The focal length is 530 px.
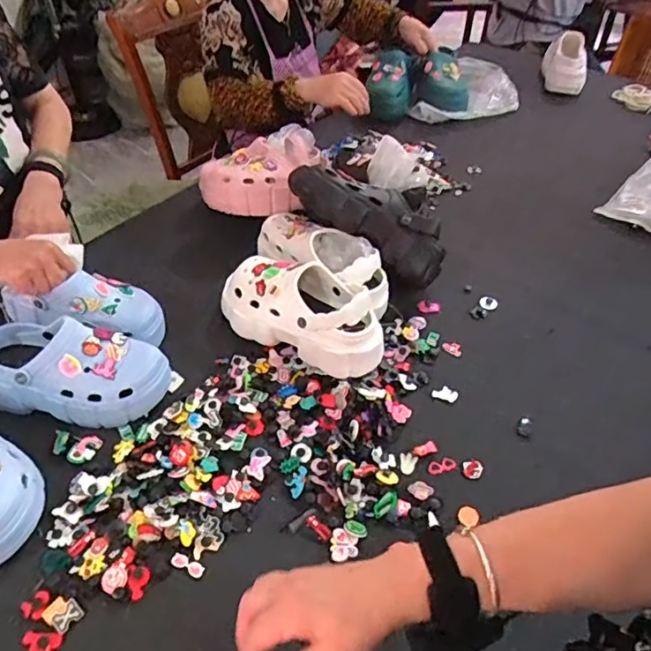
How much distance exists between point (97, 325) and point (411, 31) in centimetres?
107.0

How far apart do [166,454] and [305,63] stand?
1135 mm

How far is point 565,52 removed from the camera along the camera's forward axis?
4.623 feet

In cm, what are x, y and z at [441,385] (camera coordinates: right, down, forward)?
(16.1, 8.3, 74.9)

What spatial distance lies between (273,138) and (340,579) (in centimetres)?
80.6

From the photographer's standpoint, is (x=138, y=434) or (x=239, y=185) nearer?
(x=138, y=434)

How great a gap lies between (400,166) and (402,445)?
49.3 centimetres

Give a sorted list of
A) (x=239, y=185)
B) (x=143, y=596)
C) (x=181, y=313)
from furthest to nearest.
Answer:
(x=239, y=185) → (x=181, y=313) → (x=143, y=596)

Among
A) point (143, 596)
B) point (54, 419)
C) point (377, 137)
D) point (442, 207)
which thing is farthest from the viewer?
point (377, 137)

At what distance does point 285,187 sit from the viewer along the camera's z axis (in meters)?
0.880

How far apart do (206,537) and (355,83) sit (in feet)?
3.018

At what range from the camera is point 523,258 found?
94.5cm

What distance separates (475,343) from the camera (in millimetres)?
828

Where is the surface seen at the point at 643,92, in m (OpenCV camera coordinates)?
(0.855, -0.629, 1.450)

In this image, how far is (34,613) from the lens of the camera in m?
0.536

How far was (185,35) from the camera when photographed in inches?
57.96

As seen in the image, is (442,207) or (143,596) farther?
(442,207)

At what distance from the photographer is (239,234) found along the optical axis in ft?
3.108

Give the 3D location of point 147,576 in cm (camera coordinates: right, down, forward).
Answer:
(-19.0, 26.8, 56.8)

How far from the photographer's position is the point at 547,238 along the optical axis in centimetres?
98.2

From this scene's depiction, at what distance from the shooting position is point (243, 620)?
1.412 ft

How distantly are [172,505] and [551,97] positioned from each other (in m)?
1.390

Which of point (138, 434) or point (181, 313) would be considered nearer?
point (138, 434)
